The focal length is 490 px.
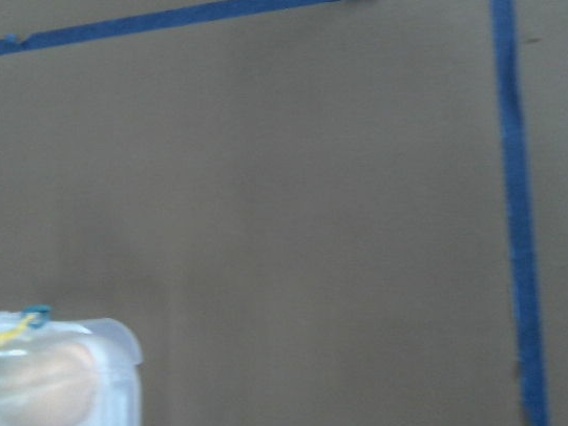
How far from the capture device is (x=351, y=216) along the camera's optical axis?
0.762 ft

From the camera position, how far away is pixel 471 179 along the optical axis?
0.716ft

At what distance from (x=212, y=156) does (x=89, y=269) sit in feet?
0.308

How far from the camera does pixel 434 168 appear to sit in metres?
0.223

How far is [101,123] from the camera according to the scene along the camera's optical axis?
0.276 meters

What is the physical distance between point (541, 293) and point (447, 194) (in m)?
0.058

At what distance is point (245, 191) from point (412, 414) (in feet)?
0.435

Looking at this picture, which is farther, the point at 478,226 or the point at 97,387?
the point at 97,387

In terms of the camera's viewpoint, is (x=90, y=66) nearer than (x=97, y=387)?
No

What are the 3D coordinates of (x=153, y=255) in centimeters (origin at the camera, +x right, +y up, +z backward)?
(-7.0, -2.3, -26.0)

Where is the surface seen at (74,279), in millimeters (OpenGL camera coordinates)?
(-117, -37, -272)

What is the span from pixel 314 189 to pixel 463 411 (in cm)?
12.1

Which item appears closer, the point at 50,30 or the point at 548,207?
the point at 548,207

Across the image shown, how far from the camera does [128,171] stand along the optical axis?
0.269m

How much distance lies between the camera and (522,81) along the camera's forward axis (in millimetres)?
216

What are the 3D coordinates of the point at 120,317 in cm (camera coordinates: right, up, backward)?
(-8.8, -5.7, -26.2)

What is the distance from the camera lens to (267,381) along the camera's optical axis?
237 millimetres

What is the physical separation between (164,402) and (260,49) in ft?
0.623

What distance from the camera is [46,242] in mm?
279

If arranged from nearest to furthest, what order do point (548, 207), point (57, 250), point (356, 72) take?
point (548, 207)
point (356, 72)
point (57, 250)

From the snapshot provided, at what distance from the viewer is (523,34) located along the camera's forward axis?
218mm

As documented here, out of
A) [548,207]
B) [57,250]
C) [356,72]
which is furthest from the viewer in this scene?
[57,250]

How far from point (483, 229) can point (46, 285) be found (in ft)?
0.769
